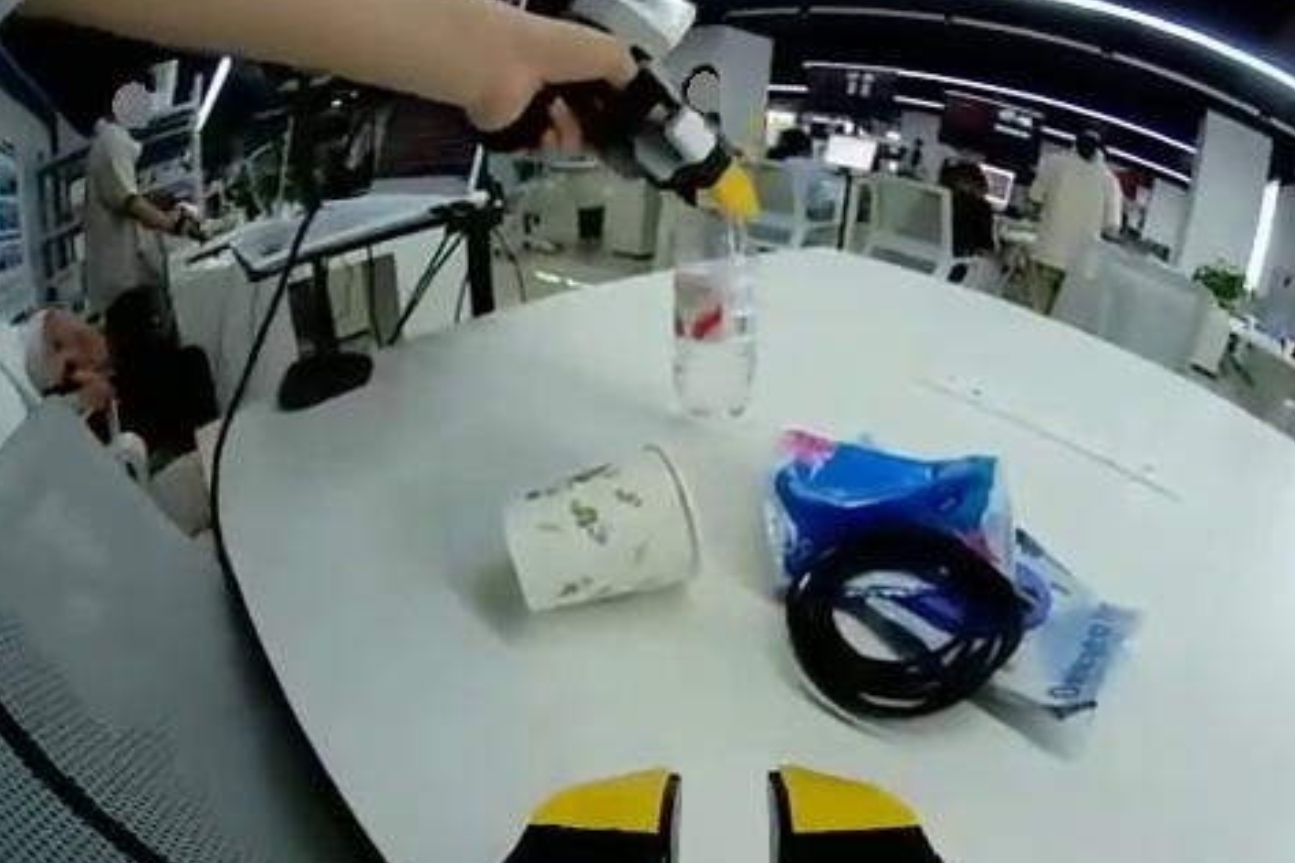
If the arm swaps the places of the paper cup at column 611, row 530 and the blue plastic packet at column 836, row 489, which way does the paper cup travel in the image, left or right? -> Right.
Facing the camera, which way do I nudge the blue plastic packet at column 836, row 489 so it gets nearer the paper cup, my right or left? -> Right.
Sweeping a ruler's edge top-to-bottom across the picture, which object does it meet first, the bottle at column 715, row 280 or the paper cup? -> The bottle.
